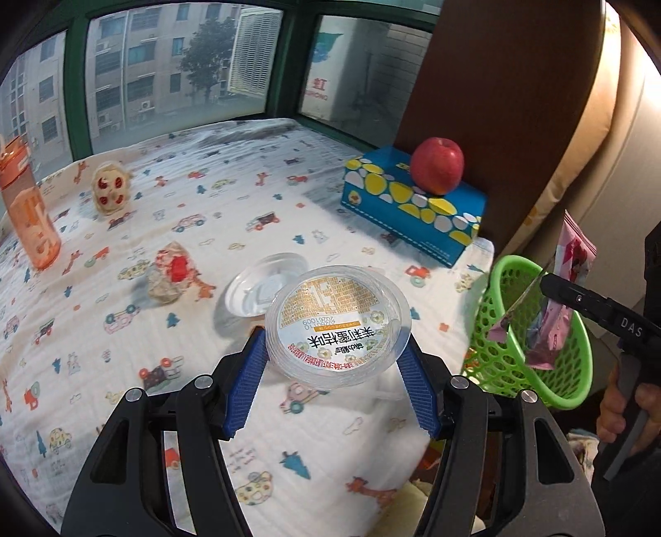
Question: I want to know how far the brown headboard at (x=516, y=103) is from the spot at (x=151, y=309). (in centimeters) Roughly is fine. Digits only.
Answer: 61

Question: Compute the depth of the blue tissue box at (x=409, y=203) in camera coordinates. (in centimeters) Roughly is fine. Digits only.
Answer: 35

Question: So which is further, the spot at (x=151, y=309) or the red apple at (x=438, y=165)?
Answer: red apple at (x=438, y=165)

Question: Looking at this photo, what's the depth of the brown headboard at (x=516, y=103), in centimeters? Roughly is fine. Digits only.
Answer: 28

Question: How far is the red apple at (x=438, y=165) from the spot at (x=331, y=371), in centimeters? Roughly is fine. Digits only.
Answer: 31

